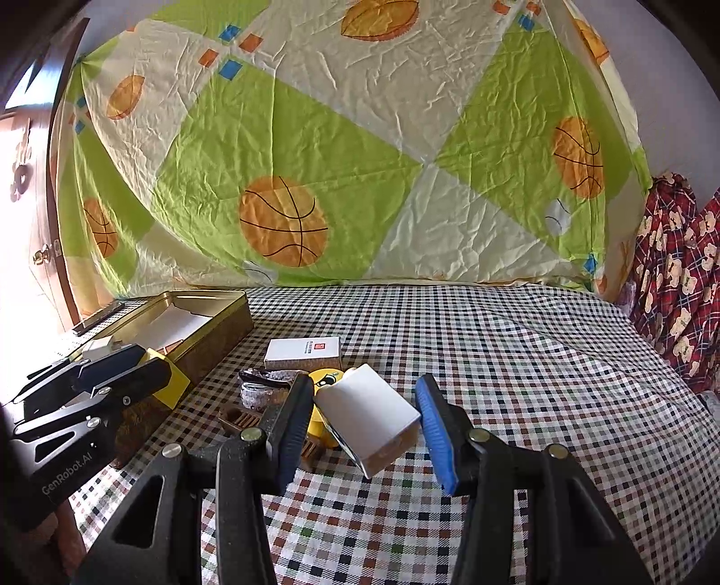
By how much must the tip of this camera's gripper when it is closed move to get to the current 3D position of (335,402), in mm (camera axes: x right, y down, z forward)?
(-13, 3, -17)

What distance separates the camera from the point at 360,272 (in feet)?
1.516

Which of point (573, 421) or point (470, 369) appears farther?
point (470, 369)

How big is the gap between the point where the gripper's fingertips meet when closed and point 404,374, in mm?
145

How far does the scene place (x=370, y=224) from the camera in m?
0.421

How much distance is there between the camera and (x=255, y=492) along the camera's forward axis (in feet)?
0.182

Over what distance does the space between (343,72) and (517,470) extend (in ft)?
1.631

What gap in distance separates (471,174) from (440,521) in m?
0.440

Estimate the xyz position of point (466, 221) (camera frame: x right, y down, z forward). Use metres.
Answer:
(0.166, -0.142, 0.407)

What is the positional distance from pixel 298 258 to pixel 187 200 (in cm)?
24.8

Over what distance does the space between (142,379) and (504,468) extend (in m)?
0.167

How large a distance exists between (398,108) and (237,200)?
0.986 feet

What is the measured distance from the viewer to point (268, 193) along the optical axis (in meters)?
0.403

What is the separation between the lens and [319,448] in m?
0.178

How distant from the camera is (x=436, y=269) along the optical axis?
451mm

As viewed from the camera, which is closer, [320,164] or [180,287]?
[320,164]

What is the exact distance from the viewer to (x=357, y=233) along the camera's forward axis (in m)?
0.427

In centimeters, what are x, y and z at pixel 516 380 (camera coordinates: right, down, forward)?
(15.3, 7.0, 24.1)

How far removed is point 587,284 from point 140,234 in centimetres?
94.5

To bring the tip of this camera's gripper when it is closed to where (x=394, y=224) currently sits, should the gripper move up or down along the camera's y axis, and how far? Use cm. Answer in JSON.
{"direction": "up", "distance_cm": 17.0}

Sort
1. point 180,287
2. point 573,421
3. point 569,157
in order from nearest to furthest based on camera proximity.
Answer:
point 573,421, point 569,157, point 180,287

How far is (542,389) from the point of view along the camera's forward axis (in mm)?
222

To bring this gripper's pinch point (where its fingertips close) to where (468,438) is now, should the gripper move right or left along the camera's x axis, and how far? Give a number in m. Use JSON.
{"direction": "right", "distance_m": 0.031}

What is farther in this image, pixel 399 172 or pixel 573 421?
pixel 399 172

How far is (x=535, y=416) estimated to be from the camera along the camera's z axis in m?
0.194

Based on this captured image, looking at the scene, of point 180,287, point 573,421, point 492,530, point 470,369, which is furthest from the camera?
point 180,287

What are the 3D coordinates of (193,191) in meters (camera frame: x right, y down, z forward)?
(-0.308, -0.214, 0.398)
